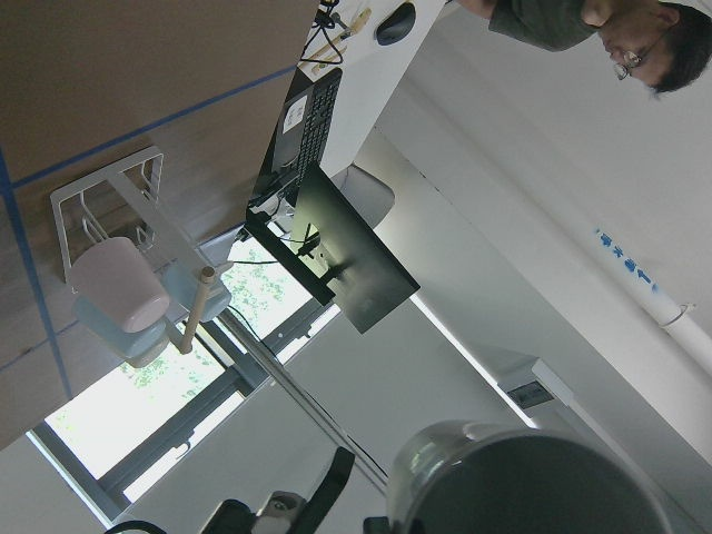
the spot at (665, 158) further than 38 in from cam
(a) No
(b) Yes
b
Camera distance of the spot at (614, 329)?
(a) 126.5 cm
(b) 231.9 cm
b
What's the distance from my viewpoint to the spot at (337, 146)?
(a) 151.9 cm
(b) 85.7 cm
a
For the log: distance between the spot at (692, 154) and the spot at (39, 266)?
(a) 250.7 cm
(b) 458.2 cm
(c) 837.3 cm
a
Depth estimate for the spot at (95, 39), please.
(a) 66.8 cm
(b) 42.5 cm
b
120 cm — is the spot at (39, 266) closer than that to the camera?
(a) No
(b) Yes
b
